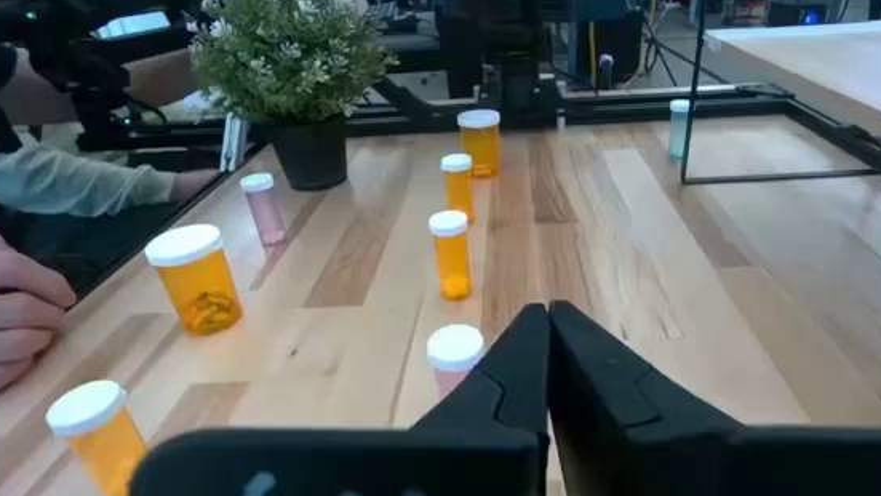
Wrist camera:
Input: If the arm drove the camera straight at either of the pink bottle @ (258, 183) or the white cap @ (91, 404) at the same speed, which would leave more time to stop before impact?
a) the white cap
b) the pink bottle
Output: b)
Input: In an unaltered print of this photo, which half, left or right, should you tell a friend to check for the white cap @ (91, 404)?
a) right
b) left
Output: b)
